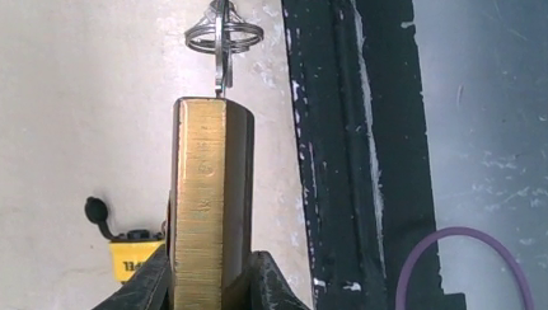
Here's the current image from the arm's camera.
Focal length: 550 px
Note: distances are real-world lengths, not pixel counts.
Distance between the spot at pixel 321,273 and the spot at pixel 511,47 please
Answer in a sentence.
The distance from the spot at pixel 321,273 to the spot at pixel 511,47 is 25.6 cm.
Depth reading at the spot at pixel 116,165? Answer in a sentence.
From where the picture was taken, the spot at pixel 116,165 is about 47.8 cm away.
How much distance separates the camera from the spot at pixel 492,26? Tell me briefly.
The spot at pixel 492,26 sits 48.6 cm from the camera.
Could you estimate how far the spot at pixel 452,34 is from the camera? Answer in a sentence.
From where the picture was taken, the spot at pixel 452,34 is about 48.5 cm away.
